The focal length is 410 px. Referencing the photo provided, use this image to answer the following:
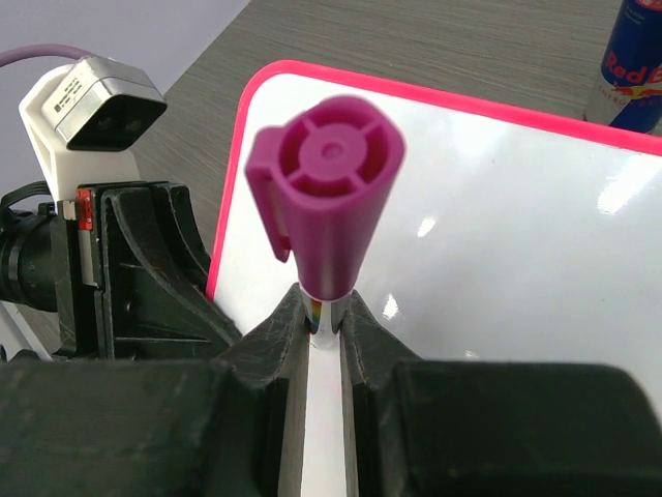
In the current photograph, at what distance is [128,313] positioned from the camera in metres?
0.208

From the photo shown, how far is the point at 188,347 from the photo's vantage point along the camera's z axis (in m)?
0.207

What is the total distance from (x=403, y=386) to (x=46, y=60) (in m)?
0.628

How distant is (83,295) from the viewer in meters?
0.202

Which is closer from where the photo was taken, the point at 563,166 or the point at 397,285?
the point at 563,166

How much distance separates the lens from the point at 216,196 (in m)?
0.447

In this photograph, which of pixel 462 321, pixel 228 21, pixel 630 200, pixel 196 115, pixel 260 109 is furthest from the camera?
pixel 228 21

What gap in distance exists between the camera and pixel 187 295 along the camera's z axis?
8.14 inches

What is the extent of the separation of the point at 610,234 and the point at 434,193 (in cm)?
6.3

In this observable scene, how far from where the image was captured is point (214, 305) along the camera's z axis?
0.710 feet

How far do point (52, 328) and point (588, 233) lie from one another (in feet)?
1.677

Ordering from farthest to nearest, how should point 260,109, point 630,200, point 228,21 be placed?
point 228,21
point 260,109
point 630,200

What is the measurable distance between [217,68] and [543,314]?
1.753ft

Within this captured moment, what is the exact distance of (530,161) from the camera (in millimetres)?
146

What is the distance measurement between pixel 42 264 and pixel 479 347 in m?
0.221

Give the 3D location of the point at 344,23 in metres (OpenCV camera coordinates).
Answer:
(0.016, -0.283, 0.507)

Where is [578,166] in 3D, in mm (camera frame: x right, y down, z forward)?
(86, -28, 140)

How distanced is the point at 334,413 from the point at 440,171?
0.407ft

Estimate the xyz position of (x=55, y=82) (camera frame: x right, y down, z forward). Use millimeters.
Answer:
(-126, -75, 182)

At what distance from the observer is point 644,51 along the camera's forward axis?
25.4 cm

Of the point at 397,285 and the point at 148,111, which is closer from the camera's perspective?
the point at 397,285

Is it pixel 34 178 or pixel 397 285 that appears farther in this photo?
pixel 34 178

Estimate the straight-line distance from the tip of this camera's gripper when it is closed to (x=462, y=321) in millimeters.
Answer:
61

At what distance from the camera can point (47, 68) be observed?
49.6 cm

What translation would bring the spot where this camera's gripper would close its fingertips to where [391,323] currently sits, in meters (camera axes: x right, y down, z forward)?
(0.029, 0.016, 0.032)

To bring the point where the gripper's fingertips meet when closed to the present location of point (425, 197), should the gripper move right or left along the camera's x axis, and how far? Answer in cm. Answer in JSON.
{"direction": "right", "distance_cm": 4.1}

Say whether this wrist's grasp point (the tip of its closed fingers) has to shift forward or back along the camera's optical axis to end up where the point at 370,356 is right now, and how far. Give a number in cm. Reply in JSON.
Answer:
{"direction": "back", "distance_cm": 6.7}
